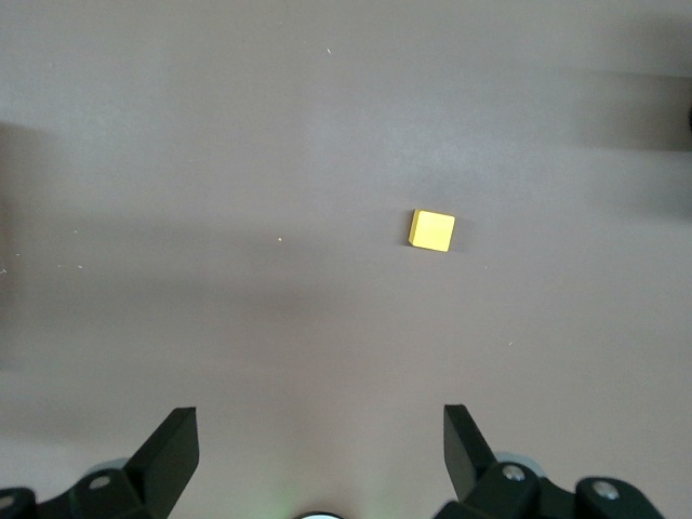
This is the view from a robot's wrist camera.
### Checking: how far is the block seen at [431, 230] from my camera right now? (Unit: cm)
57.7cm.

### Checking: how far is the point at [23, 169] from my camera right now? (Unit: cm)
62.0cm.

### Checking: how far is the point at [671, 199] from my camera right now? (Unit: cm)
60.4cm.

